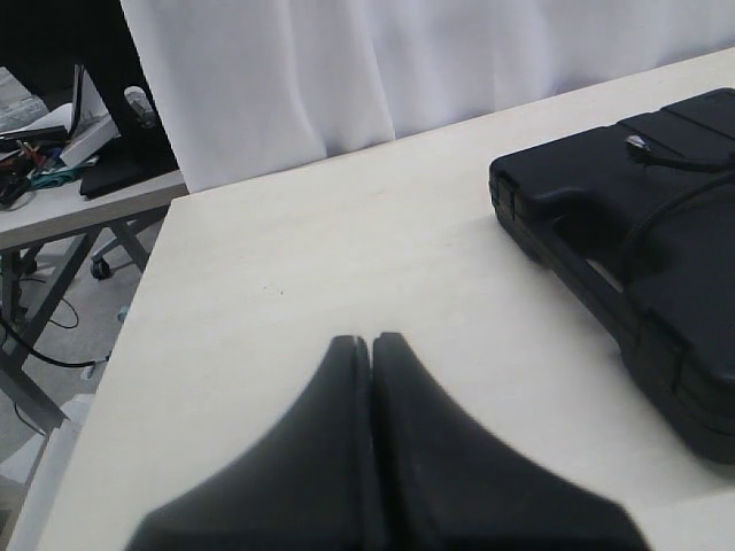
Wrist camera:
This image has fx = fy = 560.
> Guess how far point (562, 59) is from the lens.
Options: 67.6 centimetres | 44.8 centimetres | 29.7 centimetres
67.6 centimetres
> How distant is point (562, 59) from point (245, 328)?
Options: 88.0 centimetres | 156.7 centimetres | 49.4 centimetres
49.4 centimetres
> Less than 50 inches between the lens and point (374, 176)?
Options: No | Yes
Yes
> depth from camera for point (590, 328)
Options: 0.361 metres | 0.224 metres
0.361 metres
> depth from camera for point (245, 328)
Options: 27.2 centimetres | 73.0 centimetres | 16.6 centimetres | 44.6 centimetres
44.6 centimetres
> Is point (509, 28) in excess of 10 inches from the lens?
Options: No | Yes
Yes
